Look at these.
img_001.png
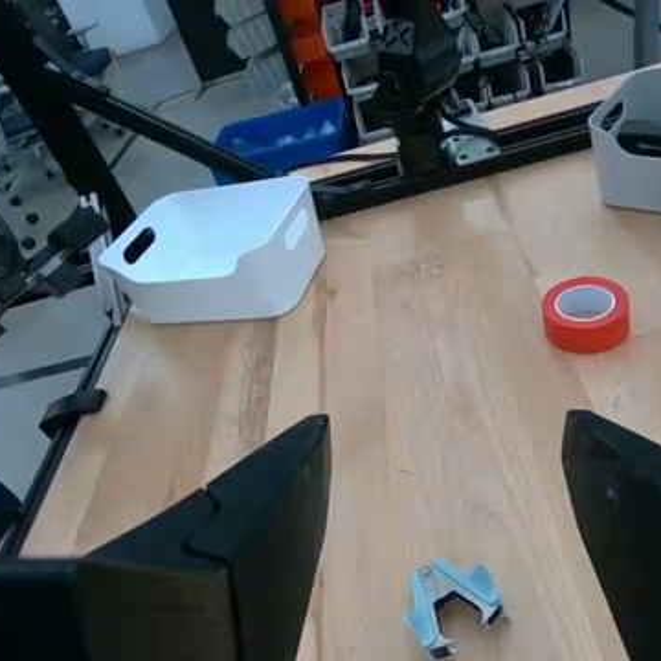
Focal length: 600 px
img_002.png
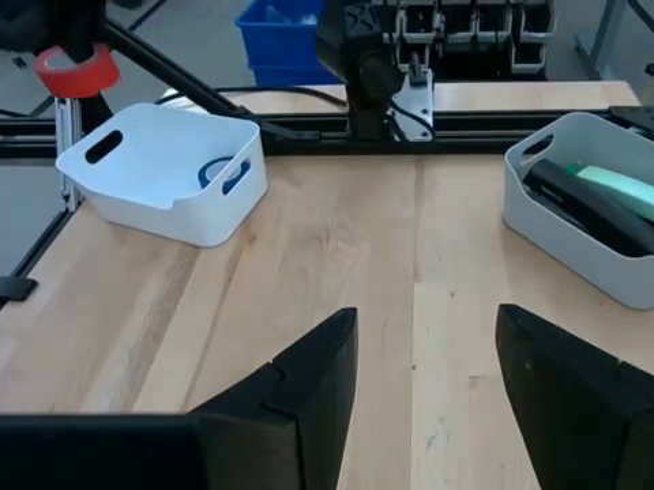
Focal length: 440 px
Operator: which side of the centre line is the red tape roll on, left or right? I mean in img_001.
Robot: right
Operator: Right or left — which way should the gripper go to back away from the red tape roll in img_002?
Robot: right
